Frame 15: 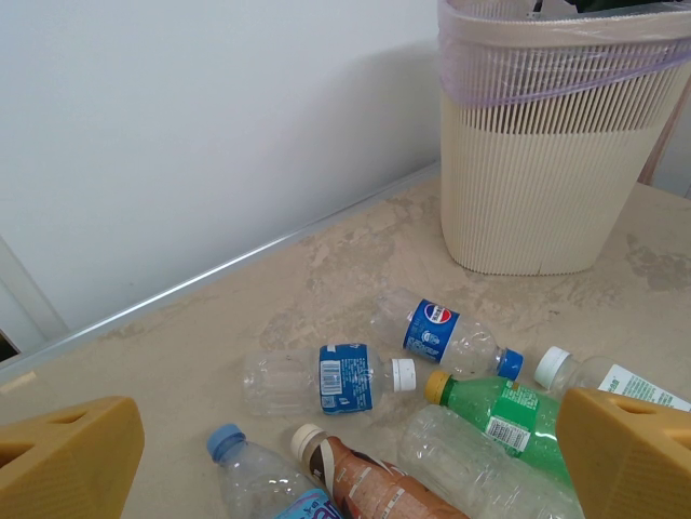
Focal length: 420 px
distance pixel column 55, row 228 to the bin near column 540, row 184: 590 mm
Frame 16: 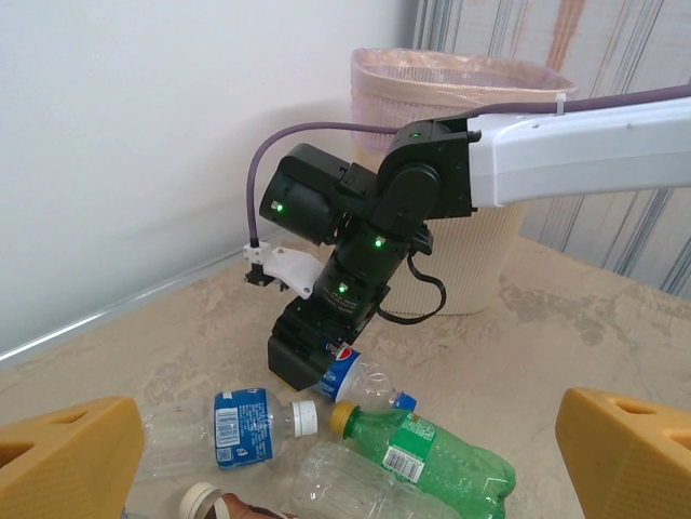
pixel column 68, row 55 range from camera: 475 mm
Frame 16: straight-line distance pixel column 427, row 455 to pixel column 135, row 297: 457 mm
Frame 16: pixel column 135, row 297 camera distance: 597 mm
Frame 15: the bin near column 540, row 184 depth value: 451 mm
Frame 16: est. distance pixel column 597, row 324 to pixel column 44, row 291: 757 mm
